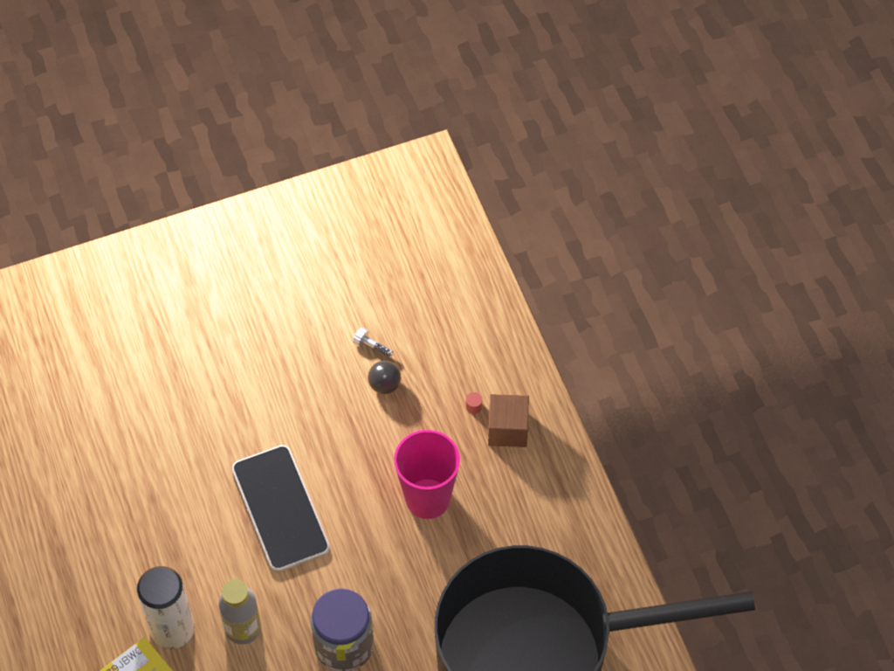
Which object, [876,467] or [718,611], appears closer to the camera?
[718,611]

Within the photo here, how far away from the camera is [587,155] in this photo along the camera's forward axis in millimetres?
3796

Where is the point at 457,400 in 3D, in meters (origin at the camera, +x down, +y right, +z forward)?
(0.083, 0.013, 2.699)

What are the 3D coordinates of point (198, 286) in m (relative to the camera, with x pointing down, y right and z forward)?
(-0.065, -0.325, 2.783)

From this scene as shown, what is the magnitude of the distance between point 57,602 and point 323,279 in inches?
21.62

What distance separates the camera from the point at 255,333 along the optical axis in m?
2.75

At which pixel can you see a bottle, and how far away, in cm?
[239, 612], 246.3 cm

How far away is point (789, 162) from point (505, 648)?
1528 millimetres

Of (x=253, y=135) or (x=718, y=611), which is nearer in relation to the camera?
(x=718, y=611)

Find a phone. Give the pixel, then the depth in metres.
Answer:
(280, 508), 2.616 metres

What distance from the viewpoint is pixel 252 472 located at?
2.64 metres

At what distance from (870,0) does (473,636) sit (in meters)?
1.89

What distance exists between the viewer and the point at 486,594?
2.56 meters

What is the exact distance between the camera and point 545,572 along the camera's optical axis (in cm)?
252.0

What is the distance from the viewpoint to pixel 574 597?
2530 mm

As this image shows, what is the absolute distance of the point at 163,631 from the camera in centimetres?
248.0

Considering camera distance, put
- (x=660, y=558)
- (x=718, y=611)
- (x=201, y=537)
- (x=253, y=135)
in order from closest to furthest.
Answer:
1. (x=718, y=611)
2. (x=201, y=537)
3. (x=660, y=558)
4. (x=253, y=135)

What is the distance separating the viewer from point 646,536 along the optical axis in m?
3.43

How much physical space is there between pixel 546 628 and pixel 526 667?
2.17 inches
